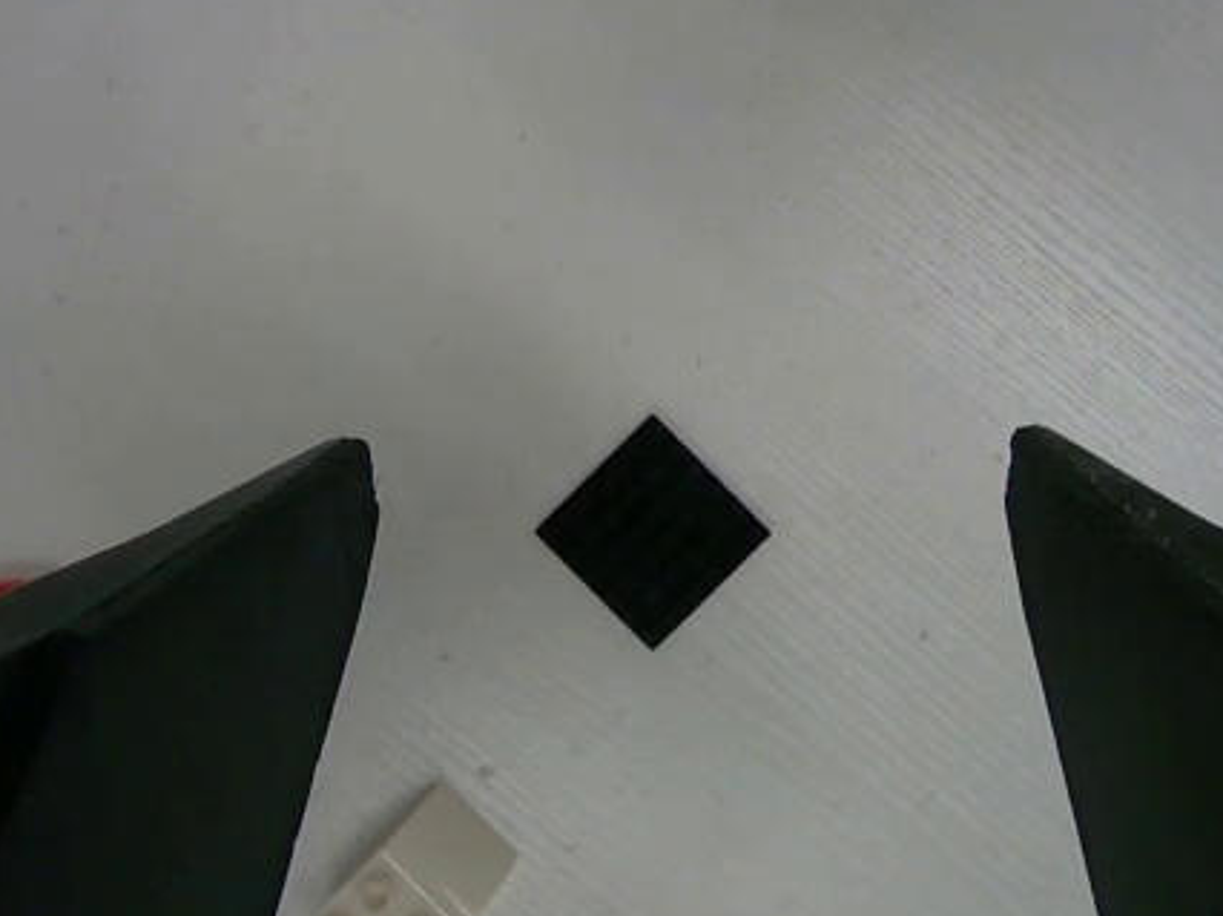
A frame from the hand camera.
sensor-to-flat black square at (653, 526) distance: 32 cm.
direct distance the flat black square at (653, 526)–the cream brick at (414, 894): 12 cm.
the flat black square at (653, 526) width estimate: 5 cm.
